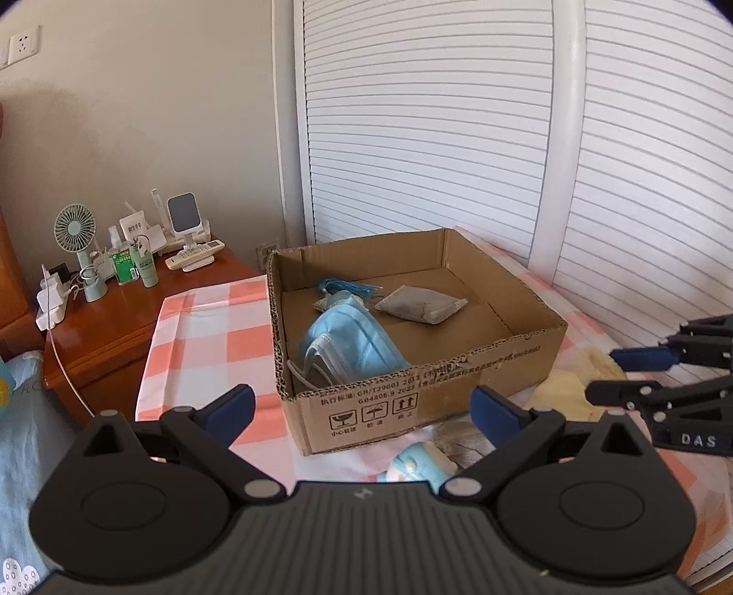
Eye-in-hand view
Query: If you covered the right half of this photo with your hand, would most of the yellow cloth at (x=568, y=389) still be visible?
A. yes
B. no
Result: B
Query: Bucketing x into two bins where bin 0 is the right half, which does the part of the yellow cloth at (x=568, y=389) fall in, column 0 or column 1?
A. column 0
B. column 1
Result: A
